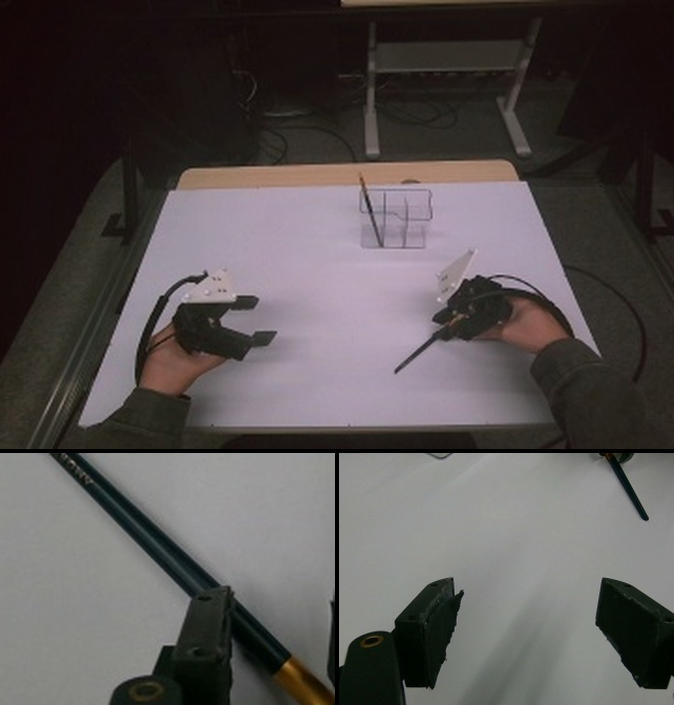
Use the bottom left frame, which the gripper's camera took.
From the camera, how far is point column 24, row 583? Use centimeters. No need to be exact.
13 cm.
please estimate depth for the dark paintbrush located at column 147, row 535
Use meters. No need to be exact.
0.12 m.
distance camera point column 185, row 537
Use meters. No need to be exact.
0.12 m.
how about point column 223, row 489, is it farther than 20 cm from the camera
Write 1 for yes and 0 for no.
0
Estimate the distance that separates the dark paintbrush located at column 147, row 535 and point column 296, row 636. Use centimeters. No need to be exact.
5 cm.
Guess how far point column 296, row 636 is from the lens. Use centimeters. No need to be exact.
11 cm.
